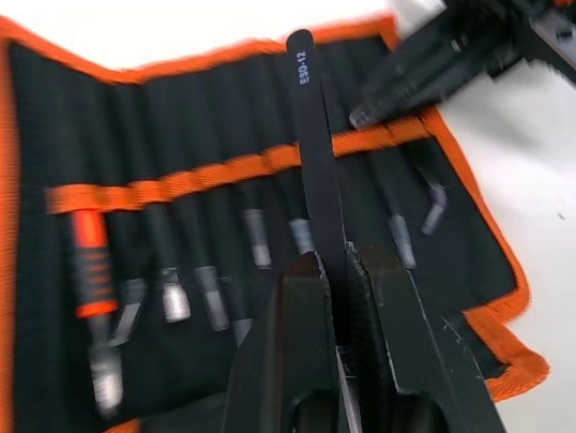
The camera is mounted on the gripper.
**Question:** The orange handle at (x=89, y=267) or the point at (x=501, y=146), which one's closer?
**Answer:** The orange handle at (x=89, y=267).

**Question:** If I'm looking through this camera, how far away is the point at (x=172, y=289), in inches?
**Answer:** Around 6.4 in.

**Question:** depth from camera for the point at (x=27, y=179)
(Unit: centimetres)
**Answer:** Around 16.9 cm.

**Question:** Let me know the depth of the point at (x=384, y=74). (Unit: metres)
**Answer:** Around 0.194 m.

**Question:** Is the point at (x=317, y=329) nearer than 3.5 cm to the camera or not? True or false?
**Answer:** False.

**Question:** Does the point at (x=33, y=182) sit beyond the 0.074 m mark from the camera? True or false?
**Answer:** True.

